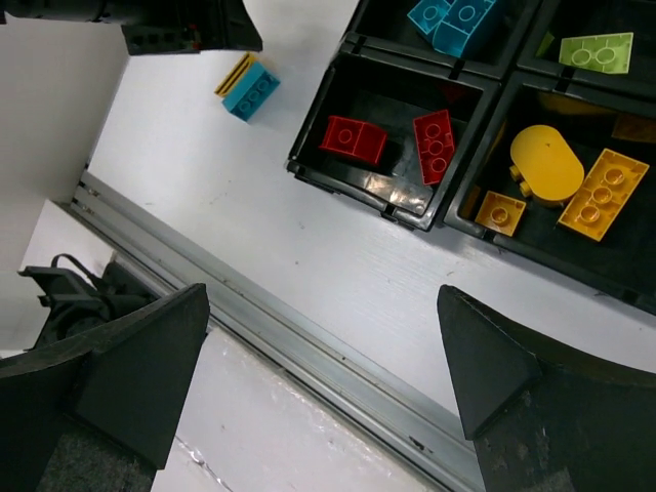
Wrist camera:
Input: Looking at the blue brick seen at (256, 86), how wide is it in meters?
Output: 0.035
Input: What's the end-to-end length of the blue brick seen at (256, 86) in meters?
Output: 0.062
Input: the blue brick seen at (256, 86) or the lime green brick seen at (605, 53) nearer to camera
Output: lime green brick
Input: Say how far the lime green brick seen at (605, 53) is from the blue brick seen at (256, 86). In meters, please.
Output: 0.334
